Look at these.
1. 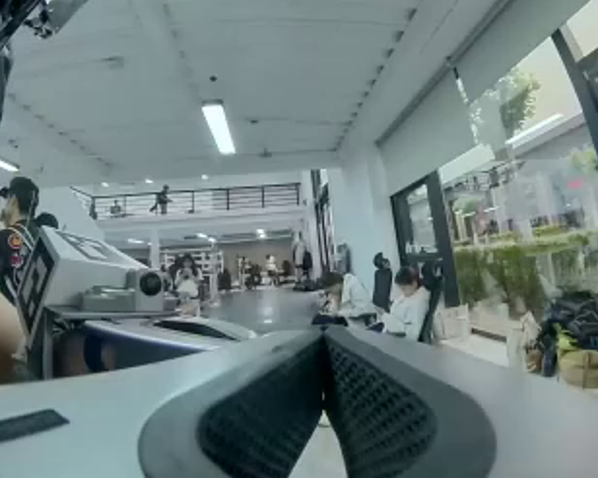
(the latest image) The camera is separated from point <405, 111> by 2.6 meters.
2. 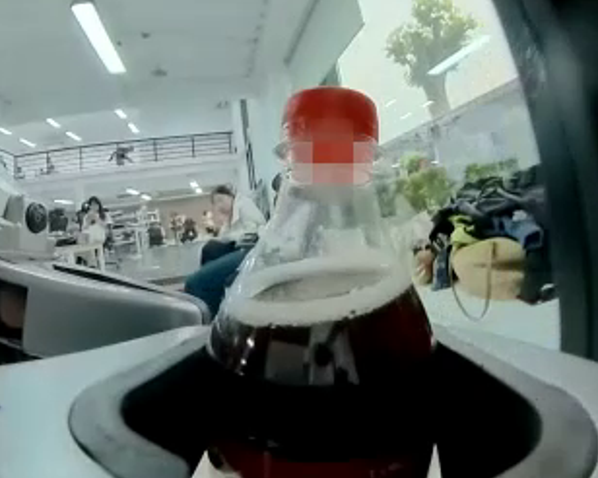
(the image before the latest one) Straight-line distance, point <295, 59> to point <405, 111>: 1.2 meters.
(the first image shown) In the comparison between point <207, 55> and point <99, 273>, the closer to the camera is point <99, 273>.
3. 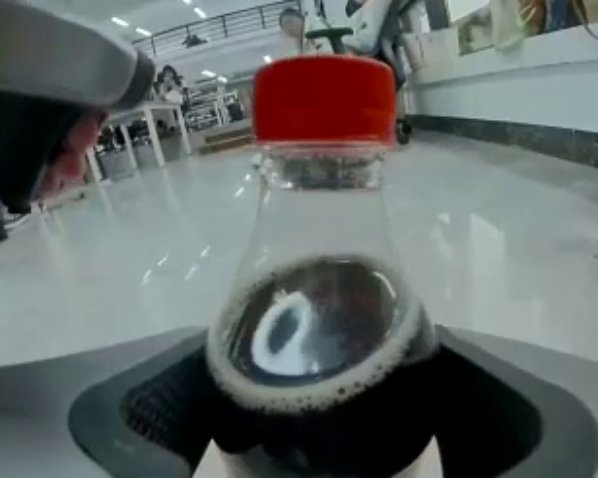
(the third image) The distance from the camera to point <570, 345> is 0.2 meters.
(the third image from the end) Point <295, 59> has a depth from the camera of 2.1 meters.
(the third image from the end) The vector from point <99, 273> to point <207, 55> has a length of 2.3 meters.
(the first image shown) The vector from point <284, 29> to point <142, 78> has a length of 1.3 meters.
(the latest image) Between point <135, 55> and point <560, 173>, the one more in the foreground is point <135, 55>.
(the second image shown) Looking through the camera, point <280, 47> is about 2.6 meters away.
